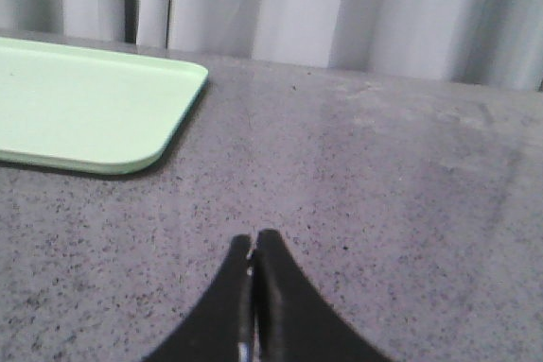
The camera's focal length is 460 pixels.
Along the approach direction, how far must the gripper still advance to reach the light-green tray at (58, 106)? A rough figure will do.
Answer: Close to 31 cm.
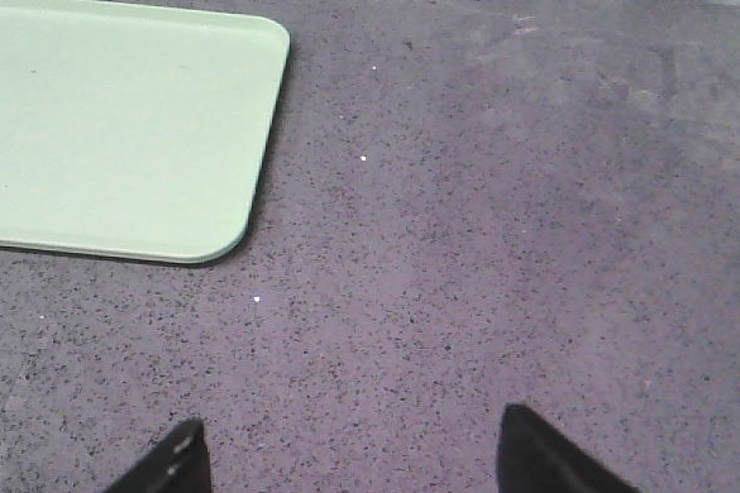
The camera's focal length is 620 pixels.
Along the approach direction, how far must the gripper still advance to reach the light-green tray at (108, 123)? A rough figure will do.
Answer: Close to 37 cm.
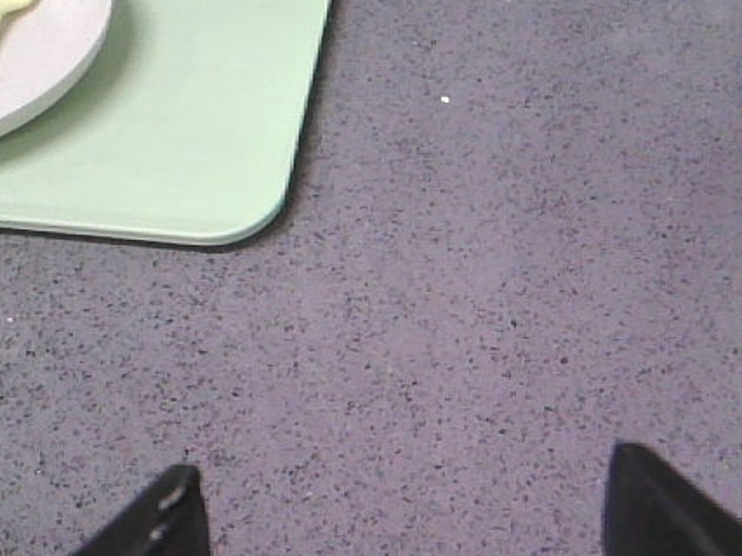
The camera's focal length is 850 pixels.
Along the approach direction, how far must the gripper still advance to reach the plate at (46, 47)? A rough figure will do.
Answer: Close to 38 cm.
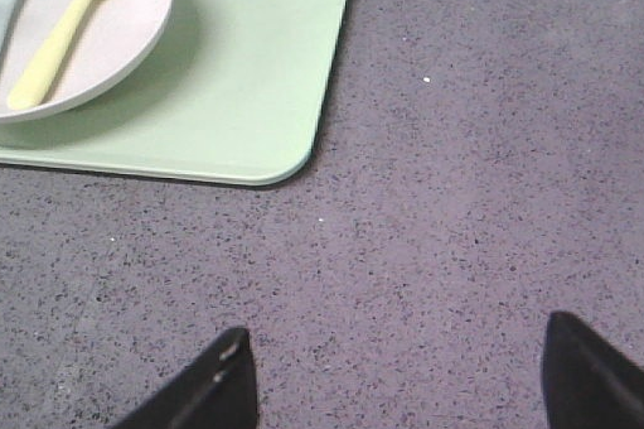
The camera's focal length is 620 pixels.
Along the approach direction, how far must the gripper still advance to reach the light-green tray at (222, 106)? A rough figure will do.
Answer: Close to 32 cm.
